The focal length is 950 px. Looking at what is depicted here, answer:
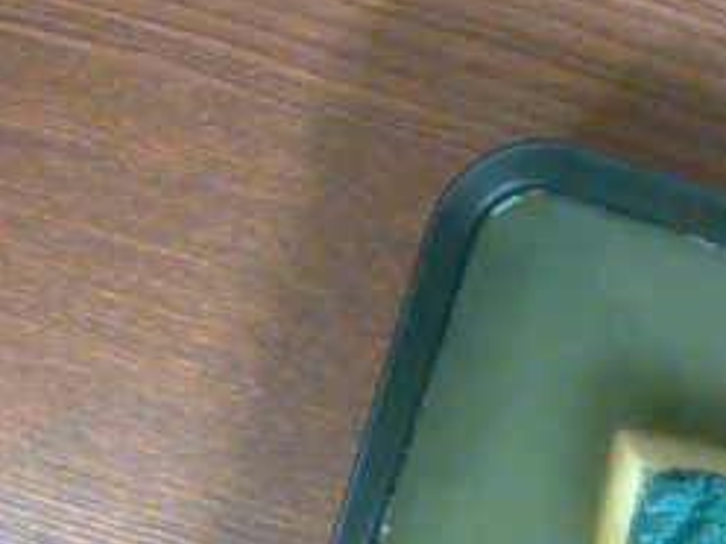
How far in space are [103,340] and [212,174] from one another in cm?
5.3

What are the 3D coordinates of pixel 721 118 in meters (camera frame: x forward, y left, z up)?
(0.233, -0.090, 0.039)

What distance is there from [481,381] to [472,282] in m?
0.025

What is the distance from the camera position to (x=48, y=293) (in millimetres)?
266

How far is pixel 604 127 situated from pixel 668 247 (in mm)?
35

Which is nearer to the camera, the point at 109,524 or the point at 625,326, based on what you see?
the point at 625,326

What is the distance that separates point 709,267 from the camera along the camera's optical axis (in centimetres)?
22.8

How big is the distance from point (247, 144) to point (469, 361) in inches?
3.14

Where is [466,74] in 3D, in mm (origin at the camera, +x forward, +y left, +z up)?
(246, -27, 50)

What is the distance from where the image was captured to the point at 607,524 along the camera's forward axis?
22.4 cm

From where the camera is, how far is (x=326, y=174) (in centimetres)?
25.2

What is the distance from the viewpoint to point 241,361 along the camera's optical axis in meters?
0.257

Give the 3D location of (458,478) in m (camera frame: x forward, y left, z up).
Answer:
(0.241, -0.025, -0.053)

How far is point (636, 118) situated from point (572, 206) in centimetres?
2.9

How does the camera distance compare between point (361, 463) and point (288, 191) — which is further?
point (288, 191)

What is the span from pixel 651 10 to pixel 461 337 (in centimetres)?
9.5

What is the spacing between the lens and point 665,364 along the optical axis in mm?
231

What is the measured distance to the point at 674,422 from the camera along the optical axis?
0.231 meters

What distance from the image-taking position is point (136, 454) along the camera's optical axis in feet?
0.860

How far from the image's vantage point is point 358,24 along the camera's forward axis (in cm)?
25.1

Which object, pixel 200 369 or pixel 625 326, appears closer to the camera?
pixel 625 326
